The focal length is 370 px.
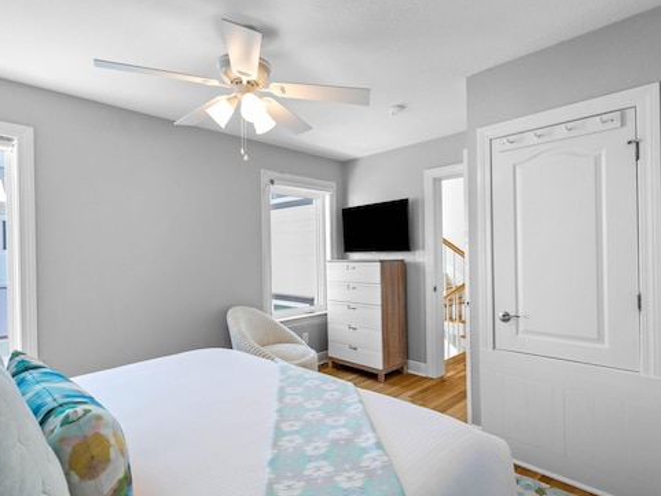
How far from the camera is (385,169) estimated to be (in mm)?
4390

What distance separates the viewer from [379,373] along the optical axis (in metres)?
3.85

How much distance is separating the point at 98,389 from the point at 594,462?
8.42 ft

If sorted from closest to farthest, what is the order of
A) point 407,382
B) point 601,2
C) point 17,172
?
point 601,2 < point 17,172 < point 407,382

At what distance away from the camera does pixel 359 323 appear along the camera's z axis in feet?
13.3

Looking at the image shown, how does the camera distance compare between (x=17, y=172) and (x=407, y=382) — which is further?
(x=407, y=382)

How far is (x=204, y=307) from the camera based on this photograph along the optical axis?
136 inches

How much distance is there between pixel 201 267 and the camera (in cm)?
345

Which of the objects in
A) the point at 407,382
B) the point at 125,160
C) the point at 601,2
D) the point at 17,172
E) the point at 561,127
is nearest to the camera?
the point at 601,2

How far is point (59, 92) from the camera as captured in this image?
2.74 metres

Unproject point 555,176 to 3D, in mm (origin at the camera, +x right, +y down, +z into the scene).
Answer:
(1306, -409, 2137)

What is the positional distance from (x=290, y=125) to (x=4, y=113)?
1.90m

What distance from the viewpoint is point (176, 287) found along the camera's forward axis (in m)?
3.29

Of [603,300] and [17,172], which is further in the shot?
[17,172]

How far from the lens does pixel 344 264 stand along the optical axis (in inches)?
165

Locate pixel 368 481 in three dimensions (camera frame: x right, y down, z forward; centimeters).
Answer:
(11, 64, 99)

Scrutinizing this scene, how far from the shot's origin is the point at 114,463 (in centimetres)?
90

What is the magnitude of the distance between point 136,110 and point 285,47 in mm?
1578

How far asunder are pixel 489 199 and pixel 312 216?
8.63 ft

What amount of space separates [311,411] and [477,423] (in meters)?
1.62

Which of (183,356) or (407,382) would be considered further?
(407,382)

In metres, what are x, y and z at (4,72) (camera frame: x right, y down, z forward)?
(-2.01, -1.08, 2.43)

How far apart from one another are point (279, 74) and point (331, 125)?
1.02m
